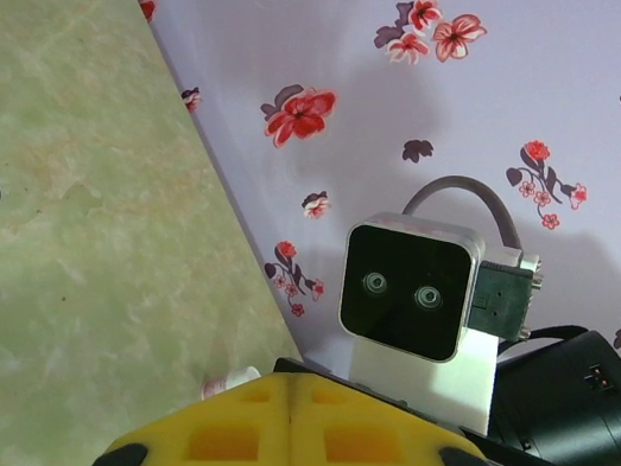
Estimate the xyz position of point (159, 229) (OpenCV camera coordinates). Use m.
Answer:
(-0.158, -0.004, 0.481)

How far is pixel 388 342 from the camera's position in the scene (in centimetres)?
16.3

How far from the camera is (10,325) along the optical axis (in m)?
0.285

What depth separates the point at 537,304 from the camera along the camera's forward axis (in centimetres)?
64.7

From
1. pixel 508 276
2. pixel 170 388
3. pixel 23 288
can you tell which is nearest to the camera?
pixel 508 276

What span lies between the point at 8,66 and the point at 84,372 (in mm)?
271

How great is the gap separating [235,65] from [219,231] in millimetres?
295

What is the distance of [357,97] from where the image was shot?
0.685 m

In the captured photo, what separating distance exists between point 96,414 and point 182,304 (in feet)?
0.509

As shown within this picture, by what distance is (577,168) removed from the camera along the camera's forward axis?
0.620 m

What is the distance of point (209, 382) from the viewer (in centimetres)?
44.1

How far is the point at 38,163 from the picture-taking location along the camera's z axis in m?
0.367

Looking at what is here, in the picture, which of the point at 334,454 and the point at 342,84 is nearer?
the point at 334,454

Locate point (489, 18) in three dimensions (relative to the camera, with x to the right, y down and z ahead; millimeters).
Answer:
(241, -290, 632)

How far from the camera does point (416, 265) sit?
0.504 feet

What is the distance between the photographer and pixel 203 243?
55.0 centimetres

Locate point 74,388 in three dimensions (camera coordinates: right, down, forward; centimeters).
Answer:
(-16.0, 10.5, 30.7)

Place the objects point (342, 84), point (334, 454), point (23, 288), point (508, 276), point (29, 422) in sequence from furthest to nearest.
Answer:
point (342, 84) → point (23, 288) → point (29, 422) → point (508, 276) → point (334, 454)

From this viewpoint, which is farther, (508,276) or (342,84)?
(342,84)

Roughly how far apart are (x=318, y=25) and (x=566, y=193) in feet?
1.378

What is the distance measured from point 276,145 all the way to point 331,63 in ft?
0.484

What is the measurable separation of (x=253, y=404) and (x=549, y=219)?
2.122ft

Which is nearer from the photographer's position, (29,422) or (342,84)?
(29,422)
